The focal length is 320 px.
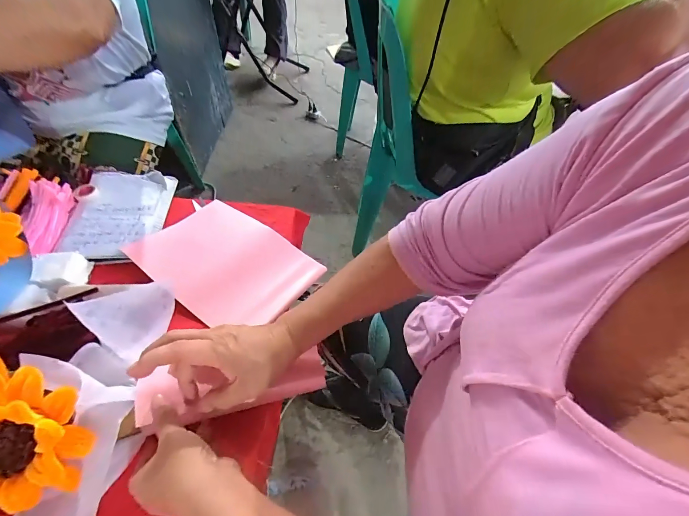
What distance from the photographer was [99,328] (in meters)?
0.33

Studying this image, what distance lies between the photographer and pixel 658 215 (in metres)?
0.17

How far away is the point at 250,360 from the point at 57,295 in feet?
1.04

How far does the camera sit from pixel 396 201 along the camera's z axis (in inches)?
46.51

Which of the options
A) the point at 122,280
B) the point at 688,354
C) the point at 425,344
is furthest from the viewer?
the point at 122,280

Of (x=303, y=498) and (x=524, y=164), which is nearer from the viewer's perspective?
(x=524, y=164)

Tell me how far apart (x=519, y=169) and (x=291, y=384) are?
0.955 feet

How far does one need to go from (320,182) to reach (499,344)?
120.7cm

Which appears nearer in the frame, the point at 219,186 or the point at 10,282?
the point at 10,282

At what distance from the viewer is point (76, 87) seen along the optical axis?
2.080 ft

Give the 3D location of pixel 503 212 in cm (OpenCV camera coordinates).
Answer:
(12.8, -3.7, 26.2)

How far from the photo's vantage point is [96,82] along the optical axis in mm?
645

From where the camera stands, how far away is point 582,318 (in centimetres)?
18.6

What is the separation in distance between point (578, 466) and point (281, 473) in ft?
2.53

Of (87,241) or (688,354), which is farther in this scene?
(87,241)

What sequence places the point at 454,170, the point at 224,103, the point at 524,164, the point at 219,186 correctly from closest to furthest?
1. the point at 524,164
2. the point at 454,170
3. the point at 219,186
4. the point at 224,103

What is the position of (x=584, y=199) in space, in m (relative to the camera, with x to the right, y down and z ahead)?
(0.148, -0.036, 0.200)

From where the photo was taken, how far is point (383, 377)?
0.43 metres

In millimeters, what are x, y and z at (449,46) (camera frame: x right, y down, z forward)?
(167, -336, 516)

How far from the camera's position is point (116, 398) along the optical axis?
0.30 m

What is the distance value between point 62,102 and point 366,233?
36.64 inches

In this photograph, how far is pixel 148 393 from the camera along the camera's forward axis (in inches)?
12.61

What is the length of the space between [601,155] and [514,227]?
0.07 metres
